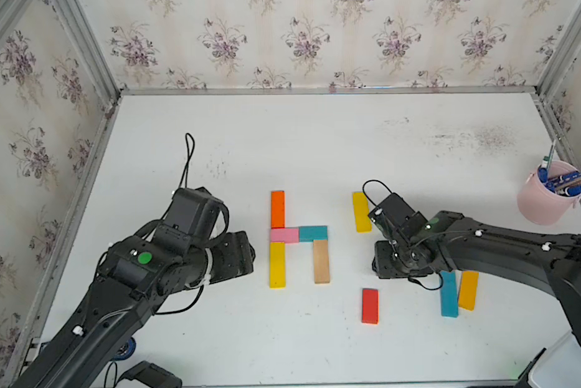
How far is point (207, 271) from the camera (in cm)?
63.9
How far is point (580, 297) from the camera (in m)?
0.453
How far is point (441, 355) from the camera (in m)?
0.815
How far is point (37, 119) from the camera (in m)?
0.942
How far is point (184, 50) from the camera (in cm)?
116.9
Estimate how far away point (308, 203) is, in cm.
101.3
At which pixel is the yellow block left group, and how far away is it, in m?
(278, 251), 0.933 m
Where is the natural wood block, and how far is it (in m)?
(322, 253), 0.925 m
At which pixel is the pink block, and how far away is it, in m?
(276, 233), 0.963 m
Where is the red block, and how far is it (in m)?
(369, 297), 0.869 m
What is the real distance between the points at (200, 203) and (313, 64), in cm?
69.6
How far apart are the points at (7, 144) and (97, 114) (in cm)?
35.3
